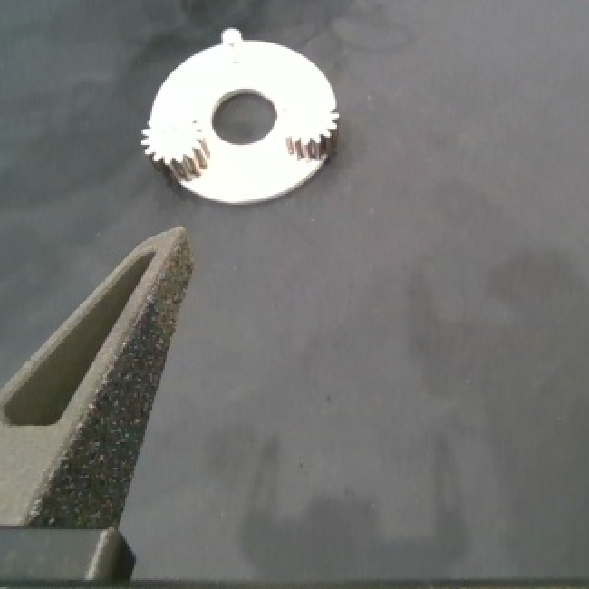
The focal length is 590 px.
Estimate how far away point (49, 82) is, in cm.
46.0
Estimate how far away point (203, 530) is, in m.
0.35
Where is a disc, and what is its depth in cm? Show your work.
Location: (243, 122)
Edge pixels: (182, 184), (308, 58)
Size in the image = sqrt((308 - 182)^2 + (184 - 58)^2) = 178 px
Physical size ≈ 13.8 cm
Distance = focal length * physical size / size in the image = 590 * 13.8 / 178 = 45.7 cm
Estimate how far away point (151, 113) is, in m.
0.45
